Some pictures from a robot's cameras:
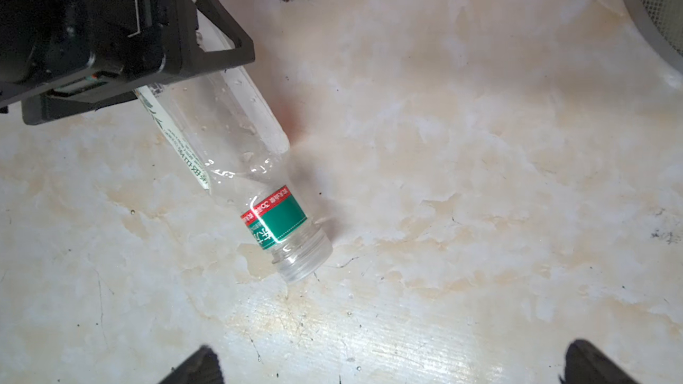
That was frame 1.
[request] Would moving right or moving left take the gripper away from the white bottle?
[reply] right
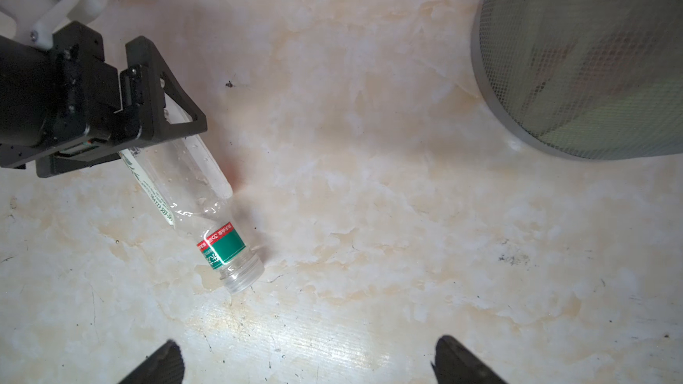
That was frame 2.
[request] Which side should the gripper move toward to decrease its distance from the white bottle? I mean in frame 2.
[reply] left
